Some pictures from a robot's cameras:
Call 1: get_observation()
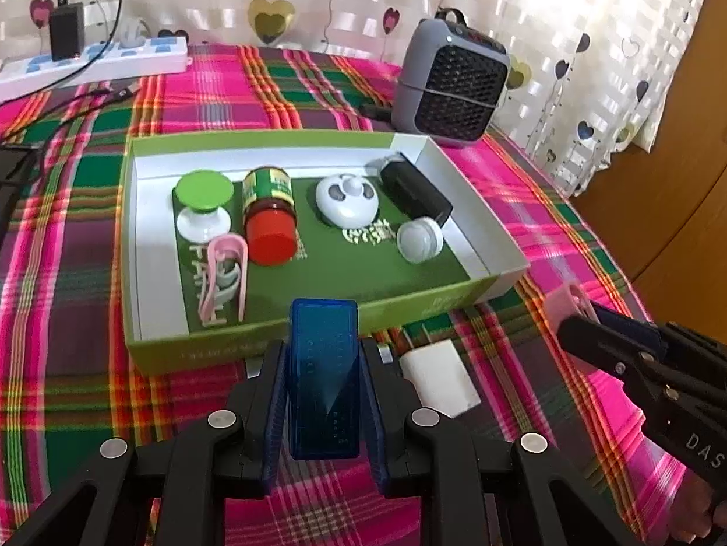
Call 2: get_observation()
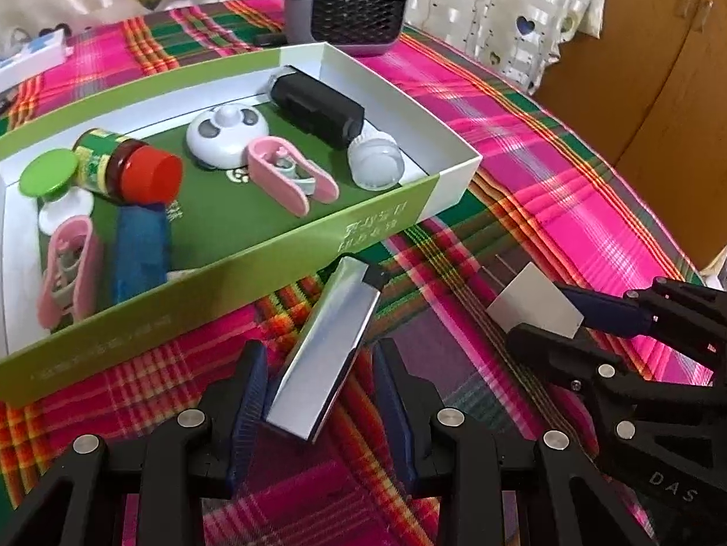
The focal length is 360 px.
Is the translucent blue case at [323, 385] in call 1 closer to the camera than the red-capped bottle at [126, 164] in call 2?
yes
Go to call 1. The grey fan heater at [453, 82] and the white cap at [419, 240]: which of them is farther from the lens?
the grey fan heater
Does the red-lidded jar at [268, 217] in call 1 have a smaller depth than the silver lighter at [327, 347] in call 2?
no
